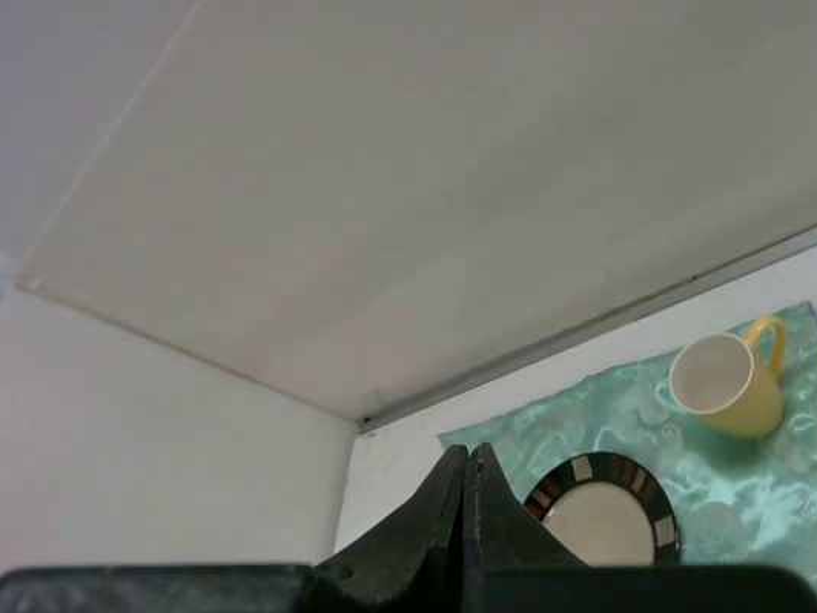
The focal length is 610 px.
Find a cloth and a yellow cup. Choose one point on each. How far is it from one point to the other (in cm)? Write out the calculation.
Cloth: at (785, 500), depth ≈ 54.6 cm
Yellow cup: at (724, 383), depth ≈ 58.0 cm
Offset in the image plane ≈ 11.4 cm
Depth offset = 58.0 − 54.6 = 3.4 cm
Straight-line distance = √(offset in the image plane² + depth offset²) = √(11.4² + 3.4²) = 11.9 cm
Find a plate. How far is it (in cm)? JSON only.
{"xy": [601, 503], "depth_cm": 68.1}
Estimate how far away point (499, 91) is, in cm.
54.5
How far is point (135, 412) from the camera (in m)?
0.89
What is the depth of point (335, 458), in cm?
111.5
